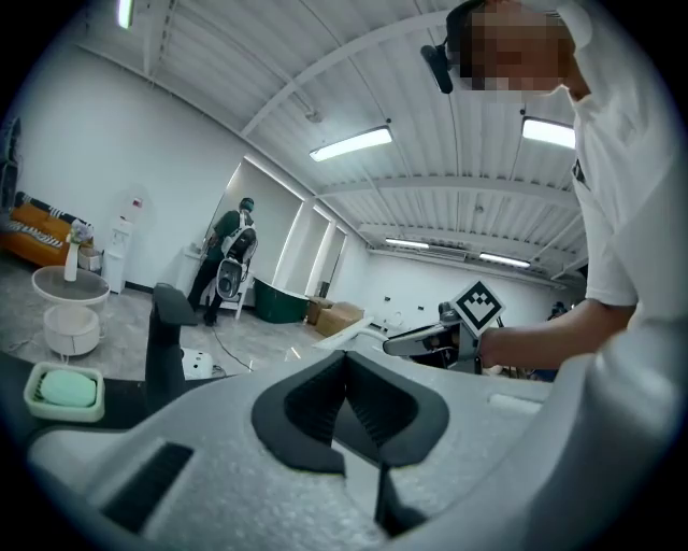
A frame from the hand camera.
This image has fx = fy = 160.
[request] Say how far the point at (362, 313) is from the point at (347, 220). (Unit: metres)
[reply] 2.46 metres
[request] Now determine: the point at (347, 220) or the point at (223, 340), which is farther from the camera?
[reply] The point at (347, 220), by depth.
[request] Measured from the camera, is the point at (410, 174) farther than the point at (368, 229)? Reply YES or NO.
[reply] NO.
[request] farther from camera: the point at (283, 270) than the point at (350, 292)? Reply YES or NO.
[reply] NO.
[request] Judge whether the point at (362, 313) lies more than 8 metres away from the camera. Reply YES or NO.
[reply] NO.
